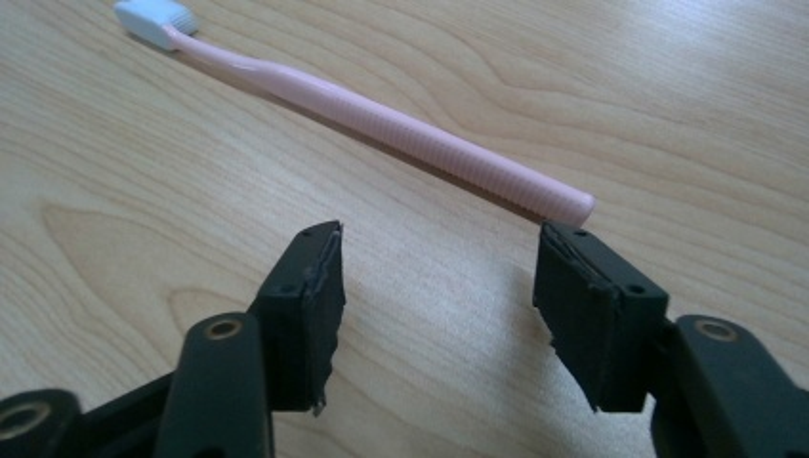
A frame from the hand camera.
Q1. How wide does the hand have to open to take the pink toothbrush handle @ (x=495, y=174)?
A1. 1.0cm

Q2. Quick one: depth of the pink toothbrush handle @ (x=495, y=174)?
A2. 12.4cm

